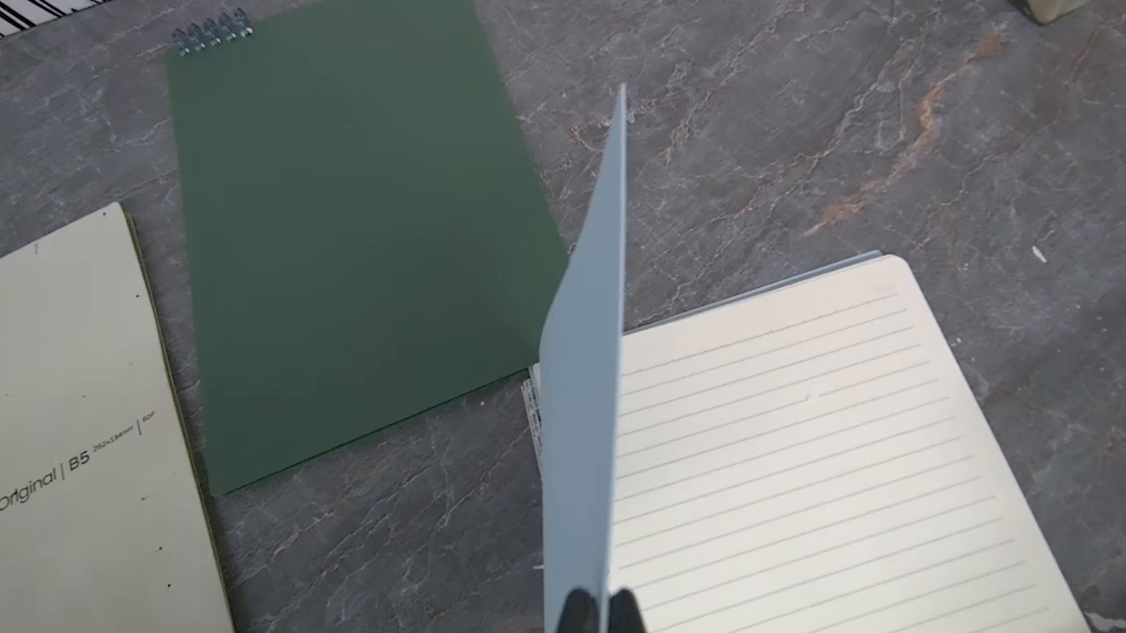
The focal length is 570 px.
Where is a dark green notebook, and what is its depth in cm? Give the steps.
Position in the image: (378, 257)
Opposite edges: (190, 275), (529, 156)
Size in pixels = √((529 − 190)² + (275 − 156)²) = 359 px
Actual size ≈ 18.7 cm
Distance = focal length × actual size / size in pixels = 570 × 18.7 / 359 = 29.7 cm
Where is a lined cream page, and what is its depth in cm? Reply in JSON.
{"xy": [838, 568], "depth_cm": 23.6}
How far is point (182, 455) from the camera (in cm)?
26.2
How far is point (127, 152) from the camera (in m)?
0.334
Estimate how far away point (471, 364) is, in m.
0.275
